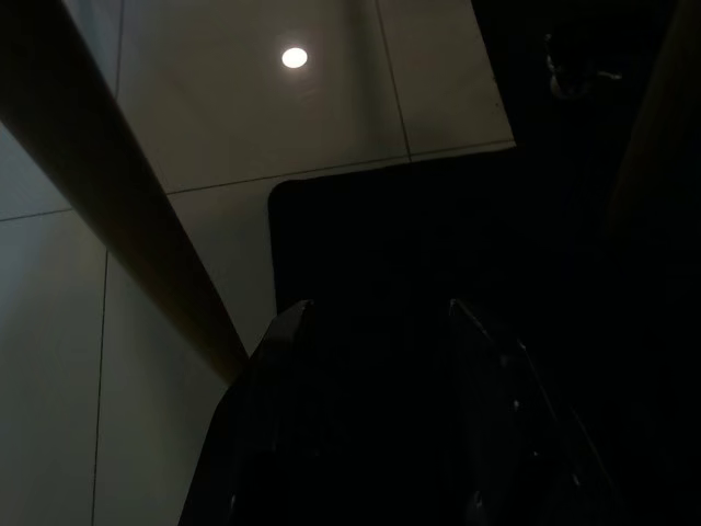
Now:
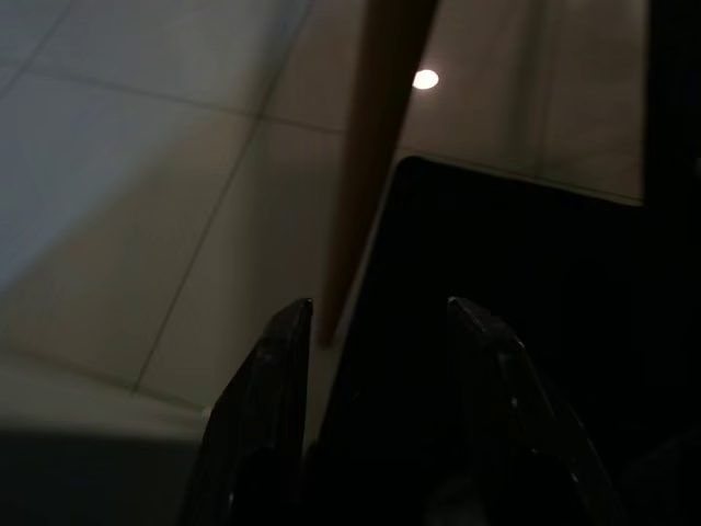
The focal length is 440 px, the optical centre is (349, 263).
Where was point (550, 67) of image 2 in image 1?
[384, 37]
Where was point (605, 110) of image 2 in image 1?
[450, 62]
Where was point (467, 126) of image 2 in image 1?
[325, 127]
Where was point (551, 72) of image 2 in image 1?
[387, 42]
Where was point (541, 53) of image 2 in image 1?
[371, 25]
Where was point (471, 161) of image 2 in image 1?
[341, 162]
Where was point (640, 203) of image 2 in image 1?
[511, 143]
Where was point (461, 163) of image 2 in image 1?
[332, 167]
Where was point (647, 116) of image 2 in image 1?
[491, 54]
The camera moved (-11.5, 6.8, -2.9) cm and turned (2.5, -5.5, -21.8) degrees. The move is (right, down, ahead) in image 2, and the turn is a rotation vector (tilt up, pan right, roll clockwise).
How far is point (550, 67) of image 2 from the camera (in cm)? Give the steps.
Match in image 1: (384, 37)
Lens distortion: small
Without the rotation = (384, 37) rotated by (-2.5, 5.5, 21.8) degrees = (503, 93)
Parallax in x = 503 - 550 = -47 px
Pixels from centre = 503 - 349 = 154 px
Depth = (focal length * move right - pixels from centre * move ahead) / parallax = (440 * (-11.5) - 154 * (-2.9)) / (-47) = (-5060 - (-446.6)) / (-47) = -4613.4 / (-47) = 98.2 cm
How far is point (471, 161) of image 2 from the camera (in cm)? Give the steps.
Match in image 1: (341, 162)
Lens distortion: small
Without the rotation = (341, 162) rotated by (-2.5, 5.5, 21.8) degrees = (417, 193)
Parallax in x = 417 - 471 = -54 px
Pixels from centre = 417 - 349 = 68 px
Depth = (focal length * move right - pixels from centre * move ahead) / parallax = (440 * (-11.5) - 68 * (-2.9)) / (-54) = (-5060 - (-197.2)) / (-54) = -4862.8 / (-54) = 90.1 cm
